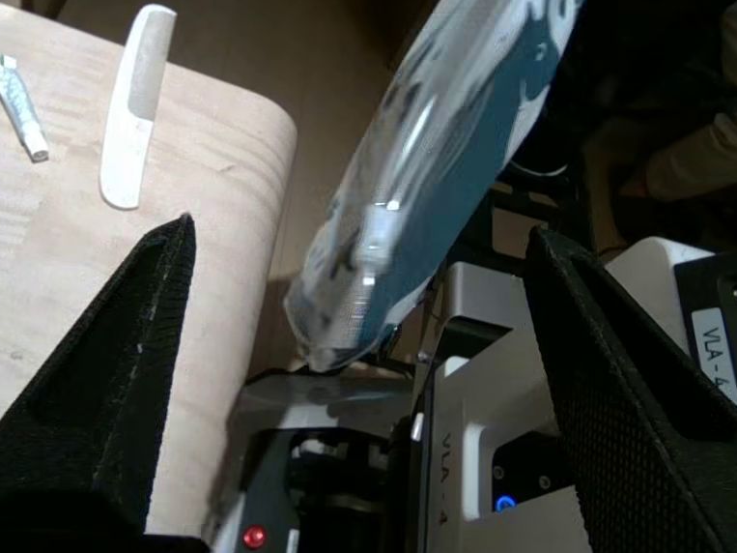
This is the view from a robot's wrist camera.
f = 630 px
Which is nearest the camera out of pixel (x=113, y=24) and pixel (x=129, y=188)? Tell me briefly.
Closer: pixel (x=129, y=188)

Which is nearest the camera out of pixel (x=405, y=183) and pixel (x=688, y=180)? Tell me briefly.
Closer: pixel (x=405, y=183)

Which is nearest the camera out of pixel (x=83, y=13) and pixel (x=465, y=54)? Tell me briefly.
Closer: pixel (x=465, y=54)

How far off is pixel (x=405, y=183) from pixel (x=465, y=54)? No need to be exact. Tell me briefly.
Straight line: 39 mm.

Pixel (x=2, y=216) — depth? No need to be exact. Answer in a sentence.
It's roughly 305 mm from the lens.

